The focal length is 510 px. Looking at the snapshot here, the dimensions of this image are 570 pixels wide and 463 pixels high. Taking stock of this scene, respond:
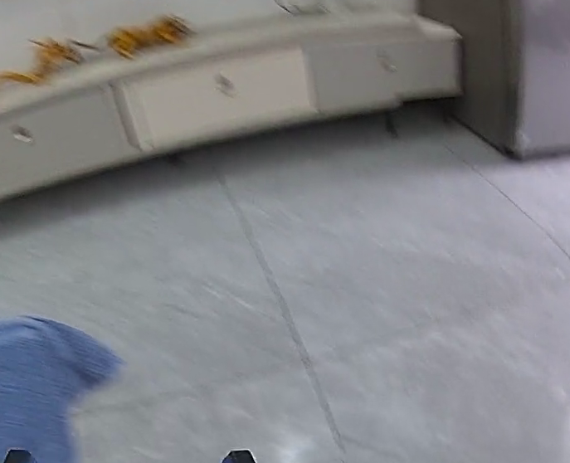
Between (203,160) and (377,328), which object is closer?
(377,328)

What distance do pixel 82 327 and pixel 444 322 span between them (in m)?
0.820

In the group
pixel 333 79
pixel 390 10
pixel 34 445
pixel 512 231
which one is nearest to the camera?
pixel 34 445

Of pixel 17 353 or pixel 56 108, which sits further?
pixel 56 108

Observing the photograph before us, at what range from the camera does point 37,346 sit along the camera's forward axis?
1.359 ft

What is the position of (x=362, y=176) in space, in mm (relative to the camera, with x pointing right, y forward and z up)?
(248, 1602, 177)

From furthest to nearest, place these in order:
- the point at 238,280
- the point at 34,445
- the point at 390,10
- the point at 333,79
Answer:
1. the point at 390,10
2. the point at 333,79
3. the point at 238,280
4. the point at 34,445

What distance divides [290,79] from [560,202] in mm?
934

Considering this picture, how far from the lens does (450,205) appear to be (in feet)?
4.737

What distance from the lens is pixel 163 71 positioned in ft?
4.810

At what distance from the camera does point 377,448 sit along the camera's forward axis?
2.684 feet

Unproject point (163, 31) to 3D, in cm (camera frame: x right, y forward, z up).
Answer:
(-34.8, 153.9, 66.0)

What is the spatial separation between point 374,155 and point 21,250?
1182 millimetres

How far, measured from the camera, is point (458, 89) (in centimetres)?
181.3

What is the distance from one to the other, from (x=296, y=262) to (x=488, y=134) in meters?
0.979

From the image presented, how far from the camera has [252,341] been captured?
1041mm

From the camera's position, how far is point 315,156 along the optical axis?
67.98 inches

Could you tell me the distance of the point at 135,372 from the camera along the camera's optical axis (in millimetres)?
979

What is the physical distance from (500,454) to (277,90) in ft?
4.024

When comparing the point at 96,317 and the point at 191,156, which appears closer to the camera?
the point at 96,317

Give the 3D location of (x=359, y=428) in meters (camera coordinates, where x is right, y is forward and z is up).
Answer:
(0.145, 0.854, -0.336)

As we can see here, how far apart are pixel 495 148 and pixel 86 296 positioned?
4.833ft

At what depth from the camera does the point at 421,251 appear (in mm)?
1272
